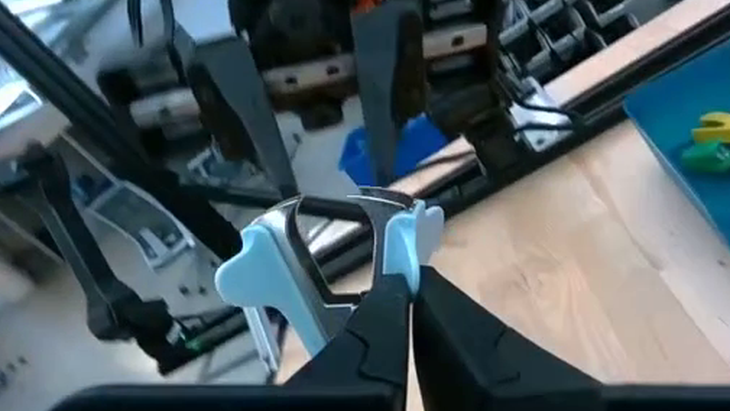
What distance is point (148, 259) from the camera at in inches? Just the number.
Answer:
136.8
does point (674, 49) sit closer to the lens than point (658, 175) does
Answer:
no
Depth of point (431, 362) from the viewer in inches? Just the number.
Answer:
3.2
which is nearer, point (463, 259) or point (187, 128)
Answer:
point (187, 128)
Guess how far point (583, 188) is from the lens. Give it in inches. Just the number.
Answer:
18.6
